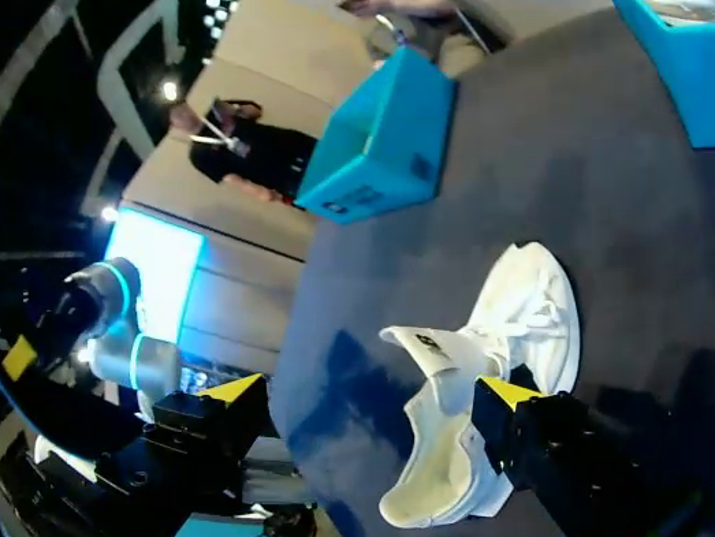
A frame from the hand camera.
Point (203, 230) is at a depth of 1.700 m.
The distance separating point (193, 260) and point (313, 193) is roughly 1.406 m.
Weighing point (313, 193) against point (231, 459) for camera distance, the nearer is point (231, 459).
